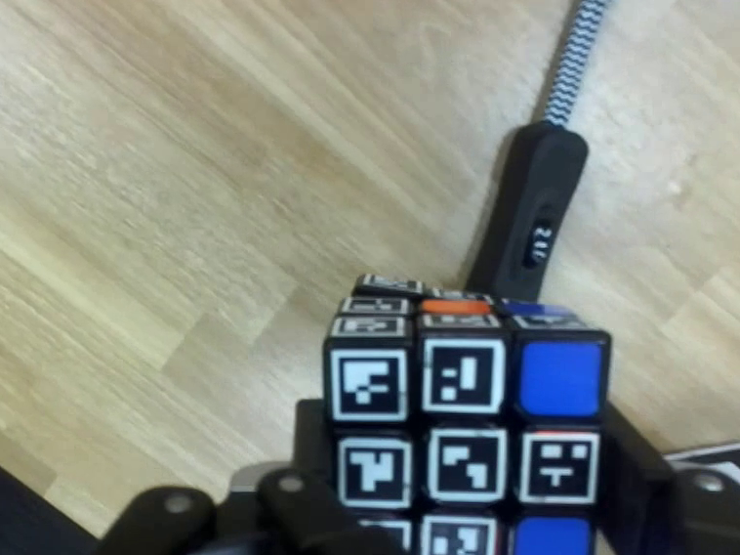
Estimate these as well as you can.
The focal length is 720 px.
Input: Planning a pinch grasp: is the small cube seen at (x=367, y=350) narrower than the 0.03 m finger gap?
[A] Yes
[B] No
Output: A
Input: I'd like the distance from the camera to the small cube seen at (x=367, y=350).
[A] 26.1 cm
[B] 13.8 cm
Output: B
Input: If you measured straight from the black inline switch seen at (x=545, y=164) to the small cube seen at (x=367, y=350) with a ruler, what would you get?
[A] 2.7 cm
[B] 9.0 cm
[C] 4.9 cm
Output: B
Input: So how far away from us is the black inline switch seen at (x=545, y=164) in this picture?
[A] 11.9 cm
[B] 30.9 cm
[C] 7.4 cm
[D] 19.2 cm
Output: D
